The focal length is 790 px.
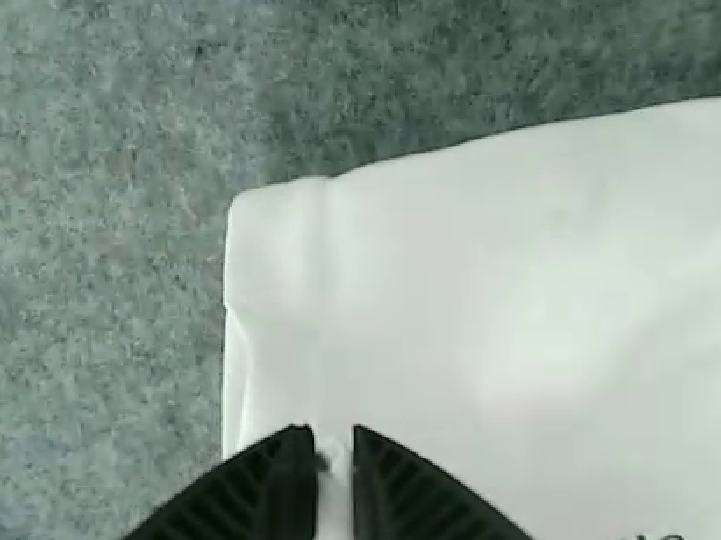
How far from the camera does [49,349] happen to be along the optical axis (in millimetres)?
203

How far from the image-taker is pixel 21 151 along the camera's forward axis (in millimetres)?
192

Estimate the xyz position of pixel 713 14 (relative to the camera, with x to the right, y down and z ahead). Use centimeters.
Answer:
(8.0, -5.8, 18.4)

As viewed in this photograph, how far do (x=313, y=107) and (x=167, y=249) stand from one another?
0.050 m

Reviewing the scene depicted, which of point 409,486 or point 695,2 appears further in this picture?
point 695,2

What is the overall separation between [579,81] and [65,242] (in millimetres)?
129

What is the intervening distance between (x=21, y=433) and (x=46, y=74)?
0.301 feet

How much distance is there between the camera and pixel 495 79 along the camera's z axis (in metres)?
0.187

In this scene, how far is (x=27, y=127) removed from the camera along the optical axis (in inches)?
7.51

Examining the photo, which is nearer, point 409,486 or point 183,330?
point 409,486

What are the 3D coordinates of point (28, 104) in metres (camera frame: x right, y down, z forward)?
(-0.077, -0.038, 0.190)

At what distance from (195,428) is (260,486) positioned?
0.100m

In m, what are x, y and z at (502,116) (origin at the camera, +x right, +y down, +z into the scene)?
(0.034, -0.036, 0.189)

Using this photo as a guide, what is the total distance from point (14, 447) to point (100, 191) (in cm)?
7.3

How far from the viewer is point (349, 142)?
0.626 feet

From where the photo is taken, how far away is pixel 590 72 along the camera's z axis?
18.7 cm

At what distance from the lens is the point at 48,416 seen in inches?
8.13

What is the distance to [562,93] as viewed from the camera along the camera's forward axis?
0.188 metres

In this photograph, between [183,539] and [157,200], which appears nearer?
[183,539]

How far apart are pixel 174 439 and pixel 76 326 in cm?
3.8

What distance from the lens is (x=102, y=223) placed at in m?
0.196
